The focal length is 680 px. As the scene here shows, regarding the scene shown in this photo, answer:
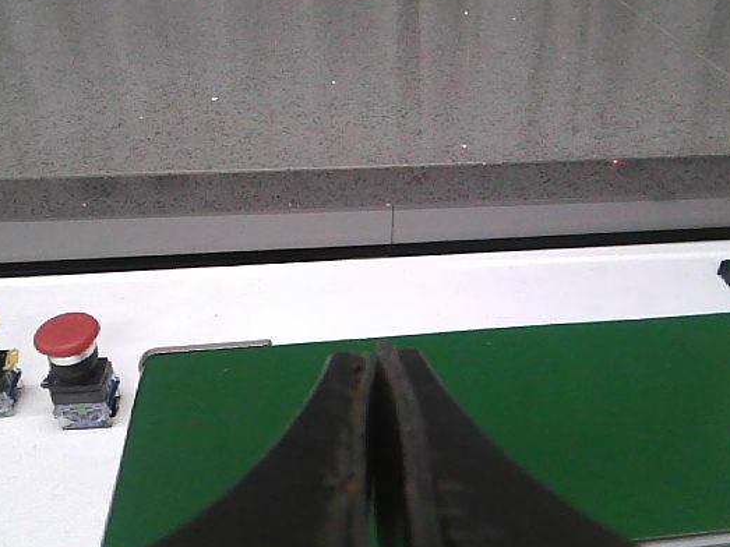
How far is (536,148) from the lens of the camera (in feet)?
1.933

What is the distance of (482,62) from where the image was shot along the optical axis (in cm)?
76.8

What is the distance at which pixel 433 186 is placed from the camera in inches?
22.88

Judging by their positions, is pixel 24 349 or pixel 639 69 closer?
pixel 24 349

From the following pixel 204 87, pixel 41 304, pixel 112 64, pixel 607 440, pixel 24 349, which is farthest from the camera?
pixel 112 64

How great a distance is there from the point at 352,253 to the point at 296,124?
5.14 inches

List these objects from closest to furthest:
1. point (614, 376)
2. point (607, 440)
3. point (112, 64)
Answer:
point (607, 440) → point (614, 376) → point (112, 64)

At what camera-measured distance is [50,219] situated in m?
0.581

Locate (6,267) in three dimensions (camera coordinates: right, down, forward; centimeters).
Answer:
(-31.5, -0.6, 61.0)

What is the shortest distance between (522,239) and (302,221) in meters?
0.205

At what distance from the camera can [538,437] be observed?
0.374m

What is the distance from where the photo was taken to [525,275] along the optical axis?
603 millimetres

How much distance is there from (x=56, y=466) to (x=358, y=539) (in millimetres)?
432

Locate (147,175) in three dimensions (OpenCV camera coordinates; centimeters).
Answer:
(-17.7, -8.0, 55.7)

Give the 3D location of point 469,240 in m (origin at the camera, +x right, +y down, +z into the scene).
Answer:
(0.097, -0.031, 0.633)

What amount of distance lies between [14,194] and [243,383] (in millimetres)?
292

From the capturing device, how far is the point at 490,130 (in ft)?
2.037

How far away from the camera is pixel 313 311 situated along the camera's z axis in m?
0.565

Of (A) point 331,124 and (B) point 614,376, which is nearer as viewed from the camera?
(B) point 614,376

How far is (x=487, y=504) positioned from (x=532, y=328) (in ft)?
1.256

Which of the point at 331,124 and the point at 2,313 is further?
the point at 331,124

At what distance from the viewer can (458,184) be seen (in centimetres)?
58.1

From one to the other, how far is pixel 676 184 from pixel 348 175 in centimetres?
28.6
